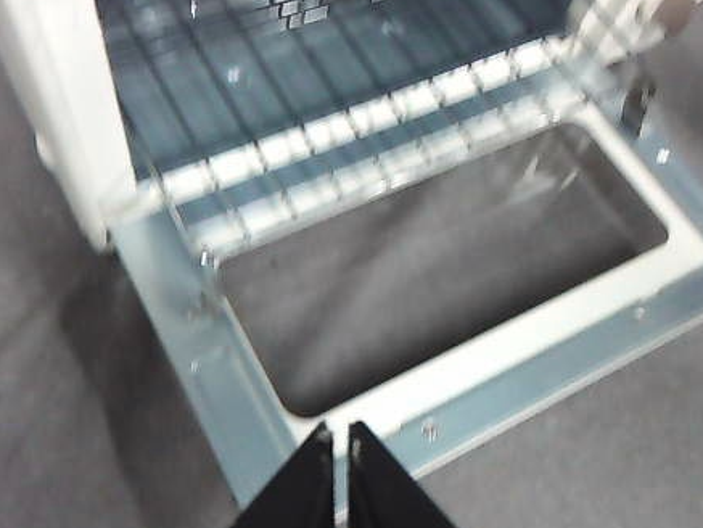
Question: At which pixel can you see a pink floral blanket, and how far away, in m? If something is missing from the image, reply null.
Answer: null

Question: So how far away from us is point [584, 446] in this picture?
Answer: 0.364 m

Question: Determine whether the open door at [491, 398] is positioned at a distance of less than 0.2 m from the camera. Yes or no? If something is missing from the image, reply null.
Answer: no

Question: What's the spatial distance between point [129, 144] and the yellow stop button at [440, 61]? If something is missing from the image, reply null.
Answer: null

